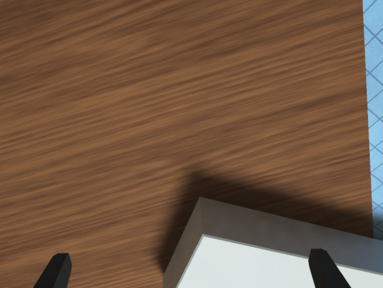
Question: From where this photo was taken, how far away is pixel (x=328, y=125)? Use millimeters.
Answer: Maybe 179 millimetres.

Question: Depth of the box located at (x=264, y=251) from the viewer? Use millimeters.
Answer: Looks like 184 millimetres.

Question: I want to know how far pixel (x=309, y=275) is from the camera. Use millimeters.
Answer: 195 millimetres from the camera.

